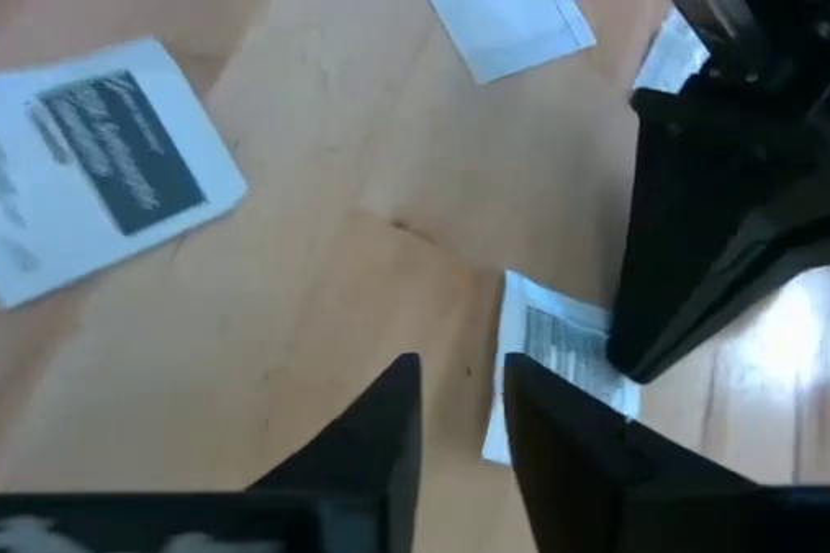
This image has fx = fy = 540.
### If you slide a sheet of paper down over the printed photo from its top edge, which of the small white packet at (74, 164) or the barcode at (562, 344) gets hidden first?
the small white packet

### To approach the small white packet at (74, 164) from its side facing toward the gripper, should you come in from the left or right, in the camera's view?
right

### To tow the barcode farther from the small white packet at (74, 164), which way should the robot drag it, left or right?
right

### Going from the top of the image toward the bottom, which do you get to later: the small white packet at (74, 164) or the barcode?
the barcode

